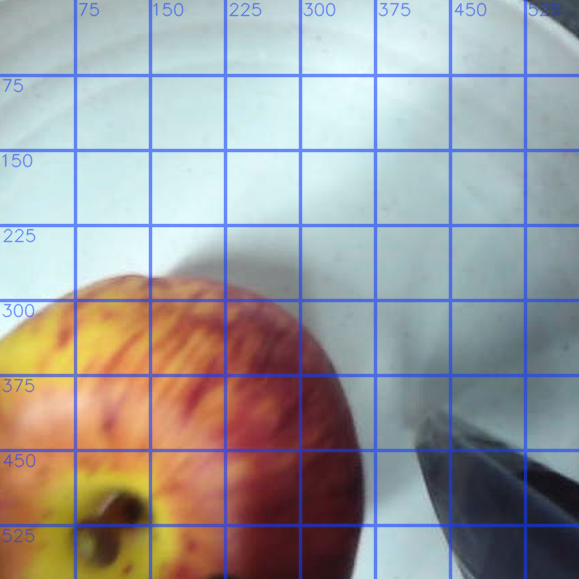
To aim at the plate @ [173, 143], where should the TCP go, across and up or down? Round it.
Left by 1 cm and up by 6 cm.
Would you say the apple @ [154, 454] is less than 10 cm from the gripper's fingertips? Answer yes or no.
Yes.
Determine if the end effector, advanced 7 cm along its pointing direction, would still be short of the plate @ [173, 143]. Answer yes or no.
No.
